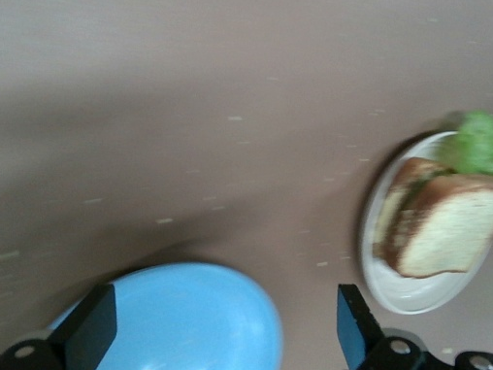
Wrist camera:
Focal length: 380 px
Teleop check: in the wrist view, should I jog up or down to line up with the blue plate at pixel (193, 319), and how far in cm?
8.8 cm down

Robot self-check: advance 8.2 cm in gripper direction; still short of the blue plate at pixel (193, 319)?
yes

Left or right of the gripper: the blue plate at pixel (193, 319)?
left

